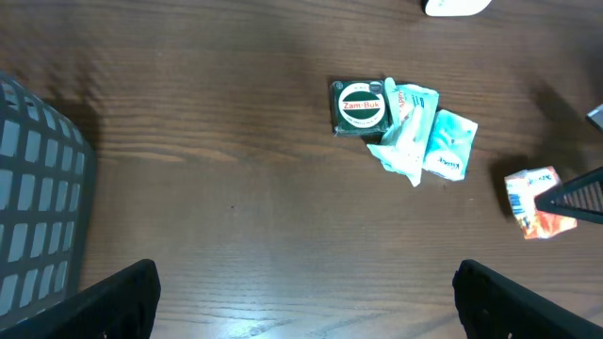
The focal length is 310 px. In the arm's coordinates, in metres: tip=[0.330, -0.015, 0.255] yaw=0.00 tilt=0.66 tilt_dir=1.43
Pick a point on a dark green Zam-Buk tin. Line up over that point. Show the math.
Dark green Zam-Buk tin: at (361, 117)
Spot straight below the gripper: (276, 243)
Error right in the image ≈ 0.094 m
Error up in the image ≈ 0.146 m
Image right, in the arm's axes = (cos(yaw), sin(yaw)) = (cos(0.00), sin(0.00)) = (1.000, 0.000)
Image up, in the arm's axes = (-sin(yaw), cos(yaw)) = (0.000, 1.000)
Move = error right · image right + error up · image up = 0.094 · (1.000, 0.000) + 0.146 · (0.000, 1.000) = (0.094, 0.146) m
Target = tip + move = (0.330, -0.015) + (0.094, 0.146) = (0.424, 0.131) m
Distance to move = √(0.094² + 0.146²) = 0.174 m
Lined up to begin with (within 0.02 m)? 0.174 ≥ 0.02, so no
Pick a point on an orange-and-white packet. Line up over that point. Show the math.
Orange-and-white packet: at (543, 225)
Spot straight below the gripper: (276, 243)
Error right in the image ≈ 0.302 m
Error up in the image ≈ 0.023 m
Image right, in the arm's axes = (cos(yaw), sin(yaw)) = (cos(0.00), sin(0.00)) = (1.000, 0.000)
Image up, in the arm's axes = (-sin(yaw), cos(yaw)) = (0.000, 1.000)
Move = error right · image right + error up · image up = 0.302 · (1.000, 0.000) + 0.023 · (0.000, 1.000) = (0.302, 0.023) m
Target = tip + move = (0.330, -0.015) + (0.302, 0.023) = (0.632, 0.008) m
Distance to move = √(0.302² + 0.023²) = 0.303 m
Lined up to begin with (within 0.02 m)? 0.303 ≥ 0.02, so no
